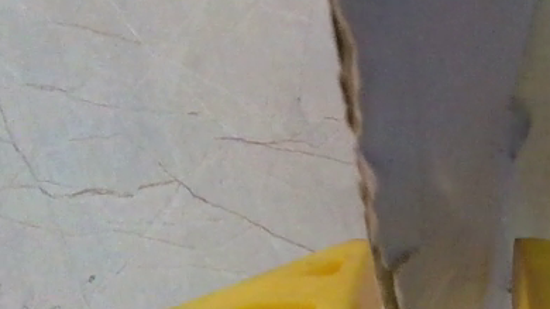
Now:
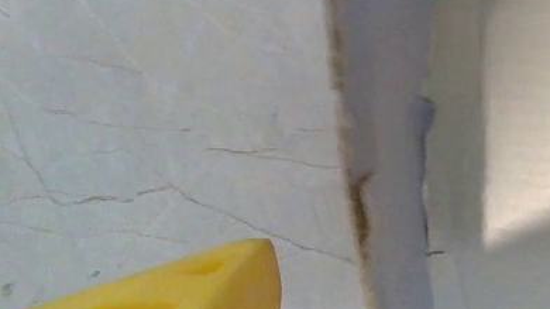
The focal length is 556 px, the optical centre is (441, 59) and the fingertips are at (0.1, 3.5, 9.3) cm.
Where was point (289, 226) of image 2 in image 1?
[314, 233]
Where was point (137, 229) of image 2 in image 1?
[137, 229]
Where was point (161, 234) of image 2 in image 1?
[164, 236]
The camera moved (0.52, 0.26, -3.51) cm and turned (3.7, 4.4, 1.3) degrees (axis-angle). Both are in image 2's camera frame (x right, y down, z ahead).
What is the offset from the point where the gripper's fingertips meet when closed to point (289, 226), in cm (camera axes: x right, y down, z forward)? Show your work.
In image 1: (314, 233)
Lens distortion: small
Without the rotation = (314, 233) rotated by (-3.7, -4.4, -1.3) degrees = (269, 281)
Shift in y = 281 - 226 = 55 px
Pixels from centre = 281 - 59 = 222 px
Depth = (focal length * move down - pixels from centre * move ahead) / shift = (556 * 0.26 - 222 * (-3.51)) / 55 = (144.56 - (-779.22)) / 55 = 923.78 / 55 = 16.8 cm
Right of the camera = (x - centre x) * depth / focal length = (289 - 441) * 16.8 / 556 = -4.6 cm
Down from the camera = (y - centre y) * depth / focal length = (226 - 59) * 16.8 / 556 = 5.0 cm
From the fingertips = (right, down, depth) - fingertips = (-4.6, 5.0, 16.8) - (0.1, 3.5, 9.3) = (-4.7, 1.5, 7.5) cm
Between the fingers? no
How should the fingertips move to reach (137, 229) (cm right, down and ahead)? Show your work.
In image 1: (137, 229)
Lens distortion: small
Without the rotation = (137, 229) rotated by (-3.7, -4.4, -1.3) degrees = (76, 286)
Shift in x = 76 - 137 = -61 px
Pixels from centre = 76 - 441 = -365 px
Depth = (focal length * move right - pixels from centre * move ahead) / shift = (556 * 0.52 - (-365) * (-3.51)) / (-61) = (289.12 - 1281.15) / (-61) = -992.03 / (-61) = 16.3 cm
Right of the camera: about -9.1 cm
Down from the camera: about 5.0 cm
From the fingertips = (right, down, depth) - fingertips = (-9.1, 5.0, 16.3) - (0.1, 3.5, 9.3) = (-9.2, 1.5, 7.0) cm
Between the fingers? no
